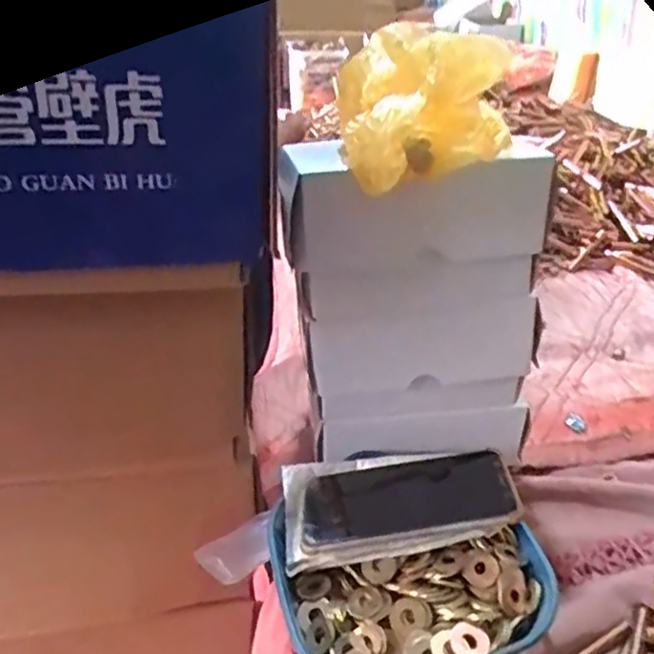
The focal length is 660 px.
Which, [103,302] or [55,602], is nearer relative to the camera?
[103,302]

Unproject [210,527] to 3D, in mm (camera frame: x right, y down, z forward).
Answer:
(-98, 169, 553)

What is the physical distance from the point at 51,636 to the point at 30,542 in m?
0.090

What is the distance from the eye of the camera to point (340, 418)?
0.541 meters

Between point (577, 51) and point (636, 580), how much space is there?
160.9 cm

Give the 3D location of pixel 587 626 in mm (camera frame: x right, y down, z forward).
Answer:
(195, 225, 493)

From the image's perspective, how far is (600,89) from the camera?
175.9 cm

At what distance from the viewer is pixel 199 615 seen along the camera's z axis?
60.6cm

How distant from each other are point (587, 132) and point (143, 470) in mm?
966

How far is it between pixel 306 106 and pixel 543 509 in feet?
4.296

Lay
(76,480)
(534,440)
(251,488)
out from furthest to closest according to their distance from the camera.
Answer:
(534,440), (251,488), (76,480)

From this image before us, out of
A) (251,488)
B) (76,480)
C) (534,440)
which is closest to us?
(76,480)

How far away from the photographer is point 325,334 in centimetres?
48.5

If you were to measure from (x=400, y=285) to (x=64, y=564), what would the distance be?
355mm

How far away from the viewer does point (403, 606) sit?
449mm

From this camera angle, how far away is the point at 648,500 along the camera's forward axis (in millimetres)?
599

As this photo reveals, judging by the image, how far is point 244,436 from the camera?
0.518 metres

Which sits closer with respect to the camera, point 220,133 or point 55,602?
point 220,133

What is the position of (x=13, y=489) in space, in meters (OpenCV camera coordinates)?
(-0.235, 0.122, 0.495)

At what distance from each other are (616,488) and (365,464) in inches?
9.81

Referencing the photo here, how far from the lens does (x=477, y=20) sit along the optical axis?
2.284 m

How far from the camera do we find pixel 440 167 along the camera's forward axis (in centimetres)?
42.0

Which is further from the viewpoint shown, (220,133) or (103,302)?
(220,133)
